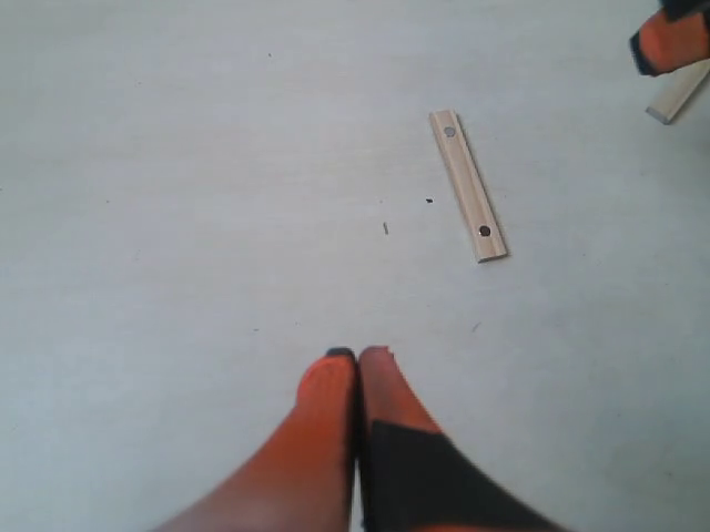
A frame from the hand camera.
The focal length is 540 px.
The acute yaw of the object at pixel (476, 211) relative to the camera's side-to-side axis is 77 deg.
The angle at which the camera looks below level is 70 deg.
